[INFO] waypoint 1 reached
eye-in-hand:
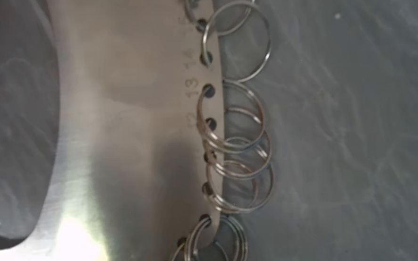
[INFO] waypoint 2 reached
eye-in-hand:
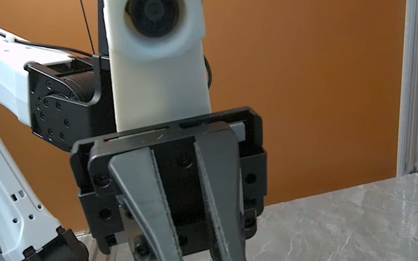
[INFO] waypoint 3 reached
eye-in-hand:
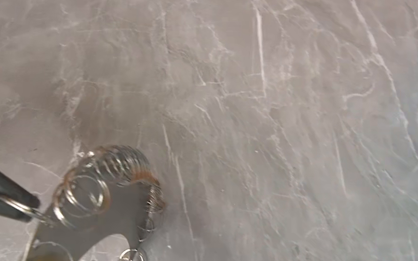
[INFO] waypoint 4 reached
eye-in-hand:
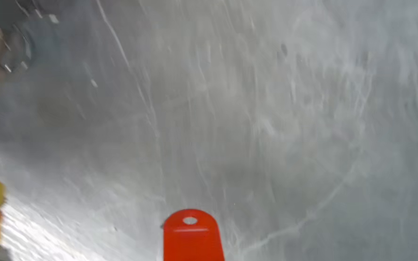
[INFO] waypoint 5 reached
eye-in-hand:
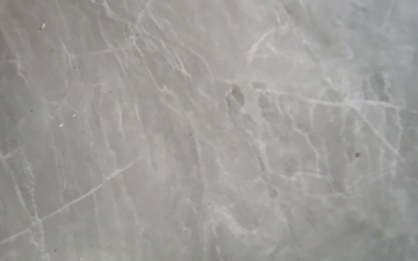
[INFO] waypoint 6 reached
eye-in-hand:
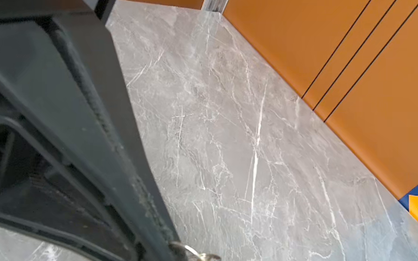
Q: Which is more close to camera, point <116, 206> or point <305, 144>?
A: point <116, 206>
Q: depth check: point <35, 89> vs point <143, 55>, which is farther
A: point <143, 55>
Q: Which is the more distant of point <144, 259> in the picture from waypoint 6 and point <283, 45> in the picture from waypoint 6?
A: point <283, 45> in the picture from waypoint 6
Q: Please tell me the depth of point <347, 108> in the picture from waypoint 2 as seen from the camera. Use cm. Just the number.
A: 76.8
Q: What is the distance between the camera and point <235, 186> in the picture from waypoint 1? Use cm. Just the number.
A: 10.7
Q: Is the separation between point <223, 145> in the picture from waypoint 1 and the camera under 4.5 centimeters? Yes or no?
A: No
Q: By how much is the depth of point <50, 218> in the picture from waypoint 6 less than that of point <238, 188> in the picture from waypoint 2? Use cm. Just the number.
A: 3.0
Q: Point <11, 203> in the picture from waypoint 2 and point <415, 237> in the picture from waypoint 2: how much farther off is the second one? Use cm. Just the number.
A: 16.1
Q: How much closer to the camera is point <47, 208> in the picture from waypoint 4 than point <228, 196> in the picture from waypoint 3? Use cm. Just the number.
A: 12.2
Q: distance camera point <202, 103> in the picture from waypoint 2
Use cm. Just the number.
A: 16.7
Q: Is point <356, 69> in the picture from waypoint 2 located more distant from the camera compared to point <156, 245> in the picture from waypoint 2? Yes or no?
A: Yes
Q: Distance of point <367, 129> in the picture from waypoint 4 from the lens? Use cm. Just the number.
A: 20.1
